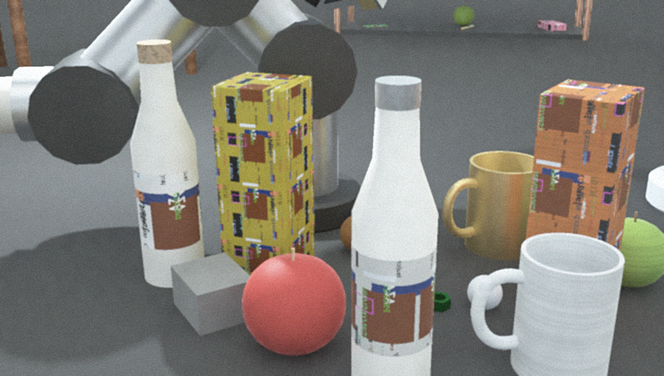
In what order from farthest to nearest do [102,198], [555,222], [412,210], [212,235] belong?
[102,198] > [212,235] > [555,222] > [412,210]

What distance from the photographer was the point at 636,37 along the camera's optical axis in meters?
2.24

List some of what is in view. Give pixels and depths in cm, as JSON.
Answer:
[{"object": "bottle", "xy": [164, 170], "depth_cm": 63.1}, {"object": "box", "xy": [264, 166], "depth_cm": 62.8}, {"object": "nut", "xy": [442, 301], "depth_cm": 62.1}, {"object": "mug", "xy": [493, 204], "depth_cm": 70.6}]

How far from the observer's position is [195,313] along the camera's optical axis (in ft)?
1.93

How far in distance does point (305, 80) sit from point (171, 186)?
0.16 meters

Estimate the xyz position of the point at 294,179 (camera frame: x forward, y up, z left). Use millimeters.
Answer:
(648, 8, 35)

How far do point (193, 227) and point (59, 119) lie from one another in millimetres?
180

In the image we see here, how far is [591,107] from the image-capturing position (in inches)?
21.27

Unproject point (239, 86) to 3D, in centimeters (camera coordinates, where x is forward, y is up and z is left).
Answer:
(61.7, 9.0, 8.2)

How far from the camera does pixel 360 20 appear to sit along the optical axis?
2.74 m

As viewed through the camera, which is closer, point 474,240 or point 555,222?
point 555,222

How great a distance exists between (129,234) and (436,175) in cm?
43.0

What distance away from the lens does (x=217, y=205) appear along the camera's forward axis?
87.4 cm

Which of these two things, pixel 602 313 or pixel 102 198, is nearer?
pixel 602 313

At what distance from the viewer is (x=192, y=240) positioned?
667 mm

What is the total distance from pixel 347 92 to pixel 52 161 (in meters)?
0.54

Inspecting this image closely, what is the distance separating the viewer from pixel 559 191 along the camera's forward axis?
57.5cm

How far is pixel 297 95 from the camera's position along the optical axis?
0.63m
